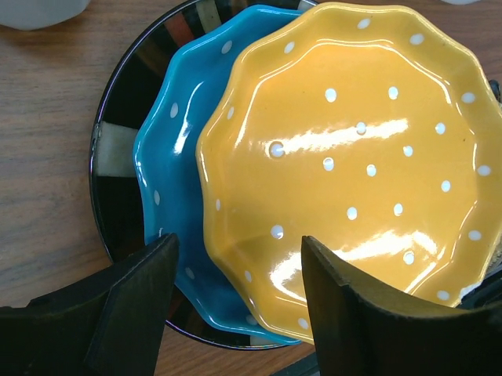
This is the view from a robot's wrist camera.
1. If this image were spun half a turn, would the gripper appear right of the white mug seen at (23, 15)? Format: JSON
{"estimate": "no"}
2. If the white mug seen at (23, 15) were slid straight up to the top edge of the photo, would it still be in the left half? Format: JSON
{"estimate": "yes"}
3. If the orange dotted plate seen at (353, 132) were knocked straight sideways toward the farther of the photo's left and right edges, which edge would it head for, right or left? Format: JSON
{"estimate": "left"}
